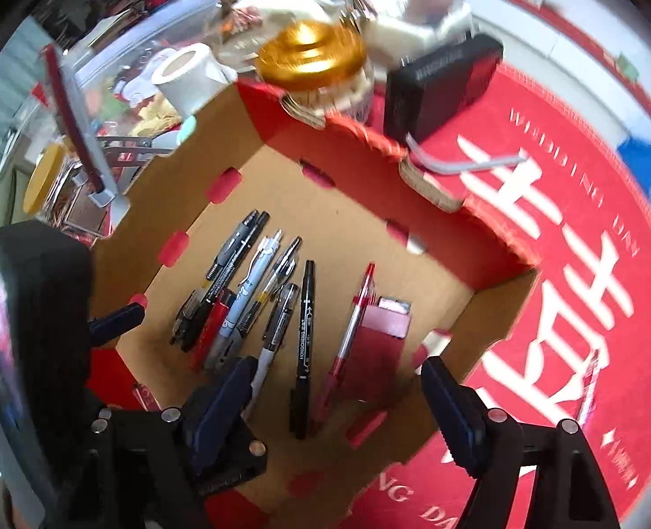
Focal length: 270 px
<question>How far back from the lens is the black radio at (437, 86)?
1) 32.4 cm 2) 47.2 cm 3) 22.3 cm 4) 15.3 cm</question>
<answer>4</answer>
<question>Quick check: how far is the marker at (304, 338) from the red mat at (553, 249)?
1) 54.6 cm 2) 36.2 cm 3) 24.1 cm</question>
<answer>3</answer>
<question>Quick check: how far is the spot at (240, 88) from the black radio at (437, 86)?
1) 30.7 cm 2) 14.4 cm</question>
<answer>2</answer>
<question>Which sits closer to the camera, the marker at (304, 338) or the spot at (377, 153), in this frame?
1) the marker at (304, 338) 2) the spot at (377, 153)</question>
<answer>2</answer>
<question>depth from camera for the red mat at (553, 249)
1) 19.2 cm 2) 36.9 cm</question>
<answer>1</answer>
